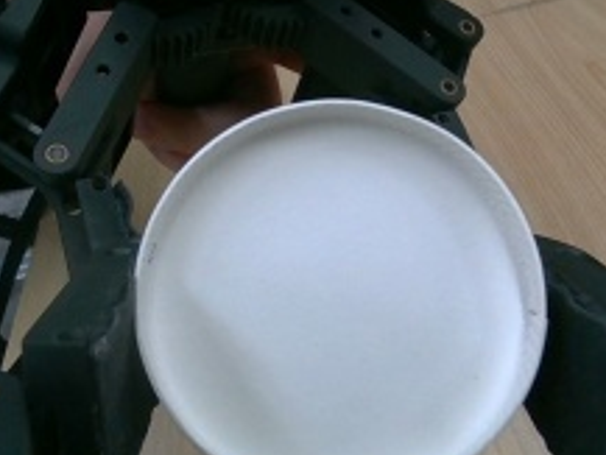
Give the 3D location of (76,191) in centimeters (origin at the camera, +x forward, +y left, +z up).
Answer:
(13.1, 4.9, 0.8)

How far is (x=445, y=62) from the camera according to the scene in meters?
0.171

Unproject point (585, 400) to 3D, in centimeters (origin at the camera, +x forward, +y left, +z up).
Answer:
(7.7, -3.5, -2.2)

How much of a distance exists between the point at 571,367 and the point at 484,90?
1.033 feet

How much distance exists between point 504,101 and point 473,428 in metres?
0.311

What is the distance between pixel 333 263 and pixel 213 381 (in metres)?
0.022

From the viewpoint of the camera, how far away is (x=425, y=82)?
15.7 centimetres

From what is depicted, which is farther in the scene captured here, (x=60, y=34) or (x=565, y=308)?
(x=60, y=34)

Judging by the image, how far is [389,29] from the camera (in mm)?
161

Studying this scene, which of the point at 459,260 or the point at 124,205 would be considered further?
the point at 124,205

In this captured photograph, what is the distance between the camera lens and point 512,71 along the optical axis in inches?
14.89

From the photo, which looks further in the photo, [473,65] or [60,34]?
[473,65]

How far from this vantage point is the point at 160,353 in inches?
3.14

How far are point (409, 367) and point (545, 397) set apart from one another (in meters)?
0.022

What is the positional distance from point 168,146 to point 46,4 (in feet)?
0.222

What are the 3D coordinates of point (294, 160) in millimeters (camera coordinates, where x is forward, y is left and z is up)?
(85, 1, 9)

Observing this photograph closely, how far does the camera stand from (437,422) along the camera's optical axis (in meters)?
0.079

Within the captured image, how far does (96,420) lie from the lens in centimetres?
6.8

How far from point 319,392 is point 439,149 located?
0.121 feet

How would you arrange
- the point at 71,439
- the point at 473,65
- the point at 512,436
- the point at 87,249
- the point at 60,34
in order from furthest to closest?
the point at 473,65 > the point at 512,436 > the point at 60,34 > the point at 87,249 > the point at 71,439

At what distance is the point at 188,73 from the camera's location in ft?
0.614

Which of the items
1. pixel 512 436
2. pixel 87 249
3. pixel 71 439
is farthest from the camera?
pixel 512 436

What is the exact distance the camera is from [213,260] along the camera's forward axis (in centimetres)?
8.3
